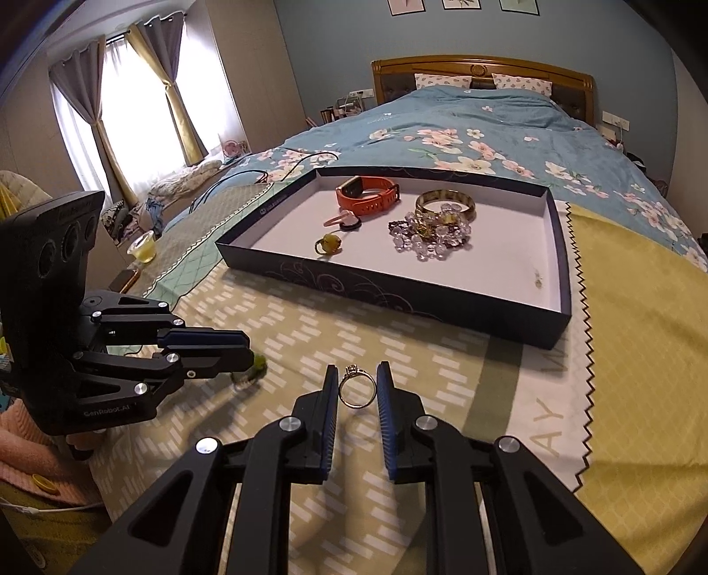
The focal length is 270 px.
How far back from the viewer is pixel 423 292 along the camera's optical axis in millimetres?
155

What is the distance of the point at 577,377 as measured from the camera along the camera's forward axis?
0.116 metres

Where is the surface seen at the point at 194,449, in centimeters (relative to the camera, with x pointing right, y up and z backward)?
(-4.8, -4.2, -6.2)

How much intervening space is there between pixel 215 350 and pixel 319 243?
0.130 metres

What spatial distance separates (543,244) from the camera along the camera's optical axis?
19.7cm

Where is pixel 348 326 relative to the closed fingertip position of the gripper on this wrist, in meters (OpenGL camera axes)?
(-0.006, 0.023, -0.051)

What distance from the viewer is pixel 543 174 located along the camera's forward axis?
50.2 cm

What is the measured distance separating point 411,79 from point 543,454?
2382mm

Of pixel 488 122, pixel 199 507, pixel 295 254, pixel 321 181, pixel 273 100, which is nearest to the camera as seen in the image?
pixel 199 507

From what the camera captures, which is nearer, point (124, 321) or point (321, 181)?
point (124, 321)

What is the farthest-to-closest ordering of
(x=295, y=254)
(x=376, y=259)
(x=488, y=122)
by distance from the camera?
(x=488, y=122), (x=295, y=254), (x=376, y=259)

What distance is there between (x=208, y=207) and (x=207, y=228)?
113mm

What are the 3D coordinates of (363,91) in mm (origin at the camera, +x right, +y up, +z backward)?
(73, 1967, -1919)

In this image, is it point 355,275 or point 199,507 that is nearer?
point 199,507

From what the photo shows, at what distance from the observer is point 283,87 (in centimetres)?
201.1

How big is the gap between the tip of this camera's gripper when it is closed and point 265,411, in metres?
0.062

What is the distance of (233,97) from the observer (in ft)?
5.505

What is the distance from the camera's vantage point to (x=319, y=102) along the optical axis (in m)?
2.213

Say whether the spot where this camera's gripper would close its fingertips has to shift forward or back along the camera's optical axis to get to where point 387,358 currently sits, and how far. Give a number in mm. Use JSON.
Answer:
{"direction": "forward", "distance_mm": 28}

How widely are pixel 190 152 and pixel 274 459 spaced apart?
2.736 meters

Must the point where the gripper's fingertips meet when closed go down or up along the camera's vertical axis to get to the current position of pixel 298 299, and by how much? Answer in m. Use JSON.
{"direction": "up", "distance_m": 0.042}

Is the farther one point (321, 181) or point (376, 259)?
point (321, 181)

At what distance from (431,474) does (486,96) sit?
1.997 metres

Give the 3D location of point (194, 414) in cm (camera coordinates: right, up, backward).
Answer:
(-10.9, -7.3, -15.0)

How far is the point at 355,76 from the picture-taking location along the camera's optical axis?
183.1 cm

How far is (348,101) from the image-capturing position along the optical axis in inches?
80.22

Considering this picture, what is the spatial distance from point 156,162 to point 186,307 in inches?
98.47
